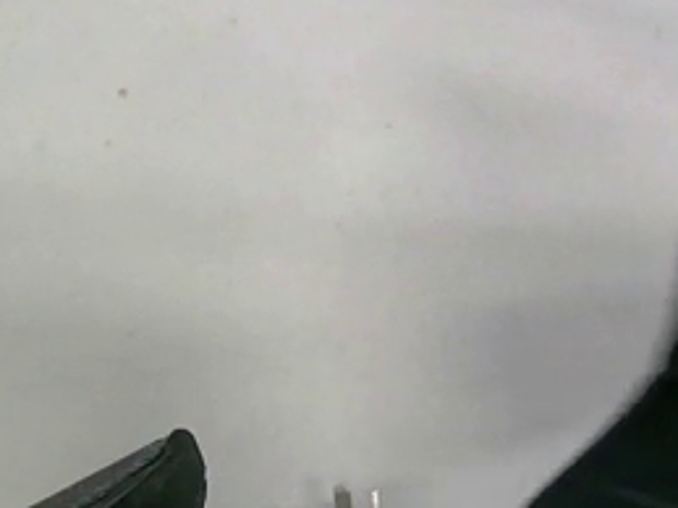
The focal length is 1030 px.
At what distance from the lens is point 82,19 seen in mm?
424

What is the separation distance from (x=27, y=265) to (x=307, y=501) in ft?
0.449

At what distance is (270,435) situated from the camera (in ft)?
1.350

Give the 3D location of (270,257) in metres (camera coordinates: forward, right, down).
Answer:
(0.435, -0.027, 0.002)

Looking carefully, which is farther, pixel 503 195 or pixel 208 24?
pixel 503 195

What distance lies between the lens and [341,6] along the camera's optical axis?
1.618 ft

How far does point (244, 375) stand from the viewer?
41.3 centimetres

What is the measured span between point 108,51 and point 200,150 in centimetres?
5.0

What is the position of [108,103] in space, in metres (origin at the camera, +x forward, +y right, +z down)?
(0.419, -0.086, -0.057)

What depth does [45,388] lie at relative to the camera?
0.375 metres

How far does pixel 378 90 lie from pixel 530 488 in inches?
7.86

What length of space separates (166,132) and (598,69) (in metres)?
0.268

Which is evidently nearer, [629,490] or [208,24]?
[629,490]

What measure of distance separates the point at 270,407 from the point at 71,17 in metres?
0.168

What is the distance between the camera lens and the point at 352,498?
16.58 inches

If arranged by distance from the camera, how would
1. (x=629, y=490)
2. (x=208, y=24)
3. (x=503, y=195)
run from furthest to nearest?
1. (x=503, y=195)
2. (x=208, y=24)
3. (x=629, y=490)

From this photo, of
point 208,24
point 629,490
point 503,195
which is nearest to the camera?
point 629,490

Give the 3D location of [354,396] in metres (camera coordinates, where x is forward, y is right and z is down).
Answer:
(0.436, 0.007, 0.061)

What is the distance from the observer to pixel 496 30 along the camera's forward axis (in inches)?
21.38

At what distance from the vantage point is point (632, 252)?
55.2 centimetres

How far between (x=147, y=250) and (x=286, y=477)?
0.103 metres

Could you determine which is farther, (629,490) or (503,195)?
(503,195)

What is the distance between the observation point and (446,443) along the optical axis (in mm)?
453
